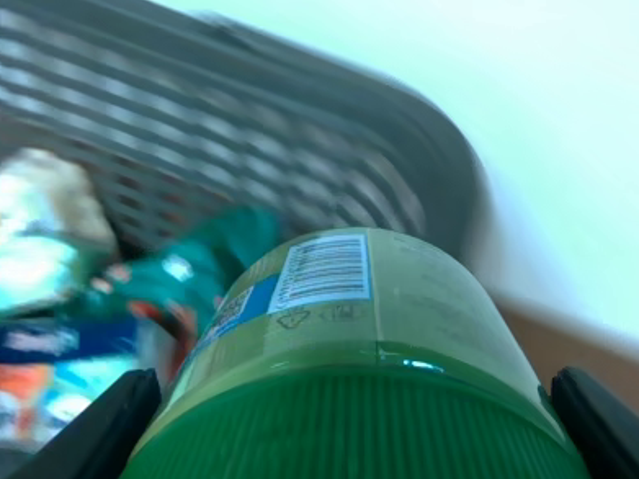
- closer to viewer the point at (309,170) vs the point at (585,434): The point at (585,434).
- the point at (74,355) distance from lens: 31.7 cm.
- straight-line distance the point at (303,151) to the point at (74,355): 17.7 cm.
- nearer to lens (the point at (455,0) / the point at (551,299)): The point at (455,0).
- estimated 3D distance, the point at (551,299) to the point at (121,295): 41.1 cm.
